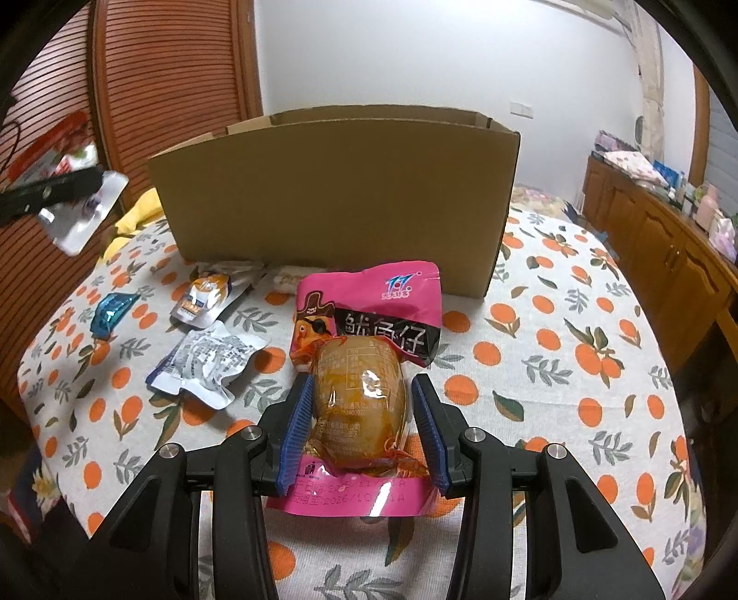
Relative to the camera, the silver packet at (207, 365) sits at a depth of 0.142 metres.
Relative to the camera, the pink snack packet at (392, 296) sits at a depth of 0.119 metres.
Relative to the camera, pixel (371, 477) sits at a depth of 0.079 metres.
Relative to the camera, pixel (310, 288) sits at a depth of 0.136 metres.
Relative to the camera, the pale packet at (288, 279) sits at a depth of 0.206 metres.
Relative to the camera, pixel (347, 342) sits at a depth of 0.108 metres.
